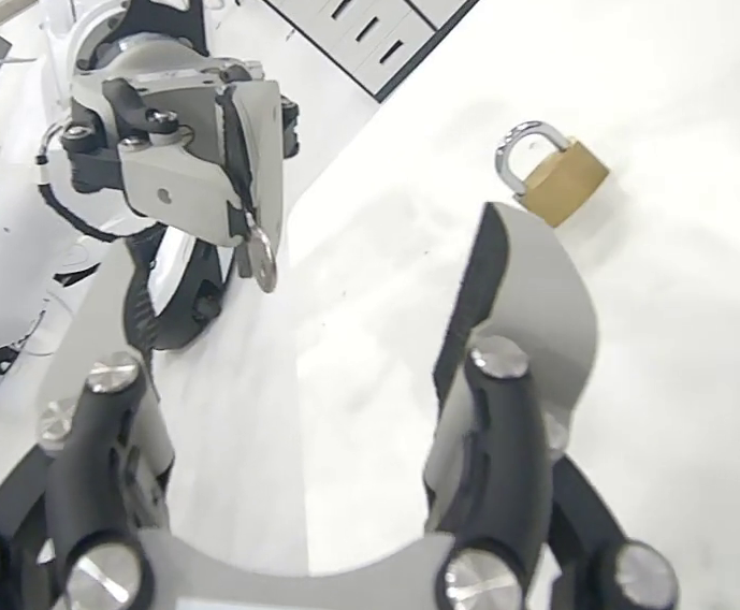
> Camera-to-point <405, 421> range? Answer in a sentence.
Seen from the camera, point <405, 421> lies at a depth of 32.5 cm.
> What distance is point <421, 377> from the camera at? Tell me briefly.
Looking through the camera, point <421, 377> is about 33.2 cm away.
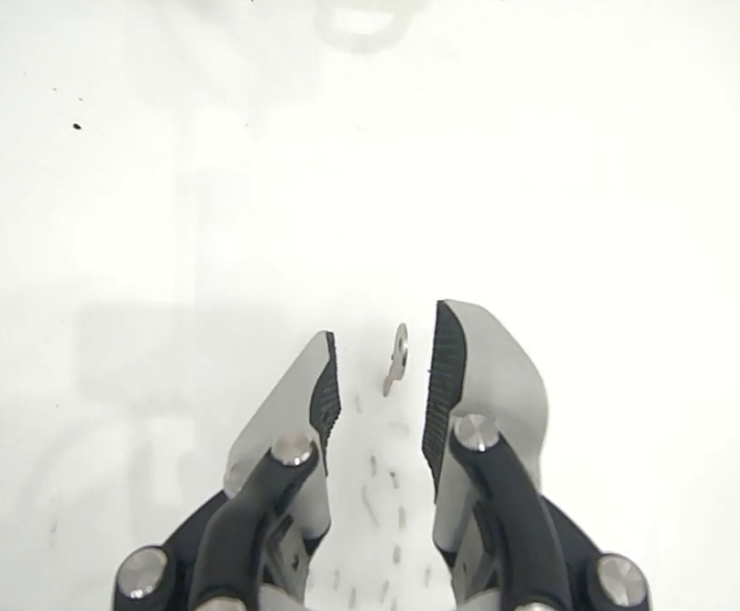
> Camera-to-point <396, 432> range? Answer in a sentence.
Seen from the camera, point <396, 432> lies at a depth of 16.7 cm.
> What distance is the small silver key at <399, 360> from the camera at? Answer in a sentence.
Looking through the camera, the small silver key at <399, 360> is about 16.1 cm away.
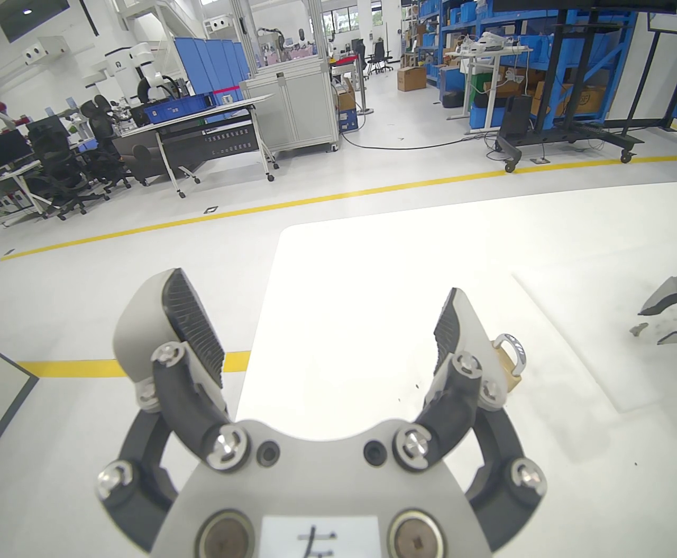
> Camera-to-point <375, 312> range? Answer in a sentence.
Seen from the camera, point <375, 312> lies at a depth of 34.9 cm.
> What distance is point <479, 26> from the camera at? Tell me briefly.
Looking through the camera, point <479, 26> is about 286.2 cm away.
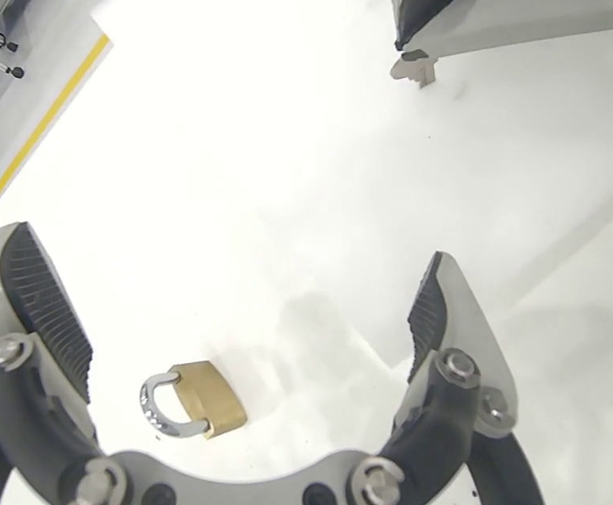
> Camera-to-lock at <199, 408> range? Answer in a sentence.
Seen from the camera, the lock at <199, 408> lies at a depth of 20.2 cm.
> What distance is point <220, 286> from the camera at? Tell me briefly.
Looking through the camera, point <220, 286> is about 24.5 cm away.
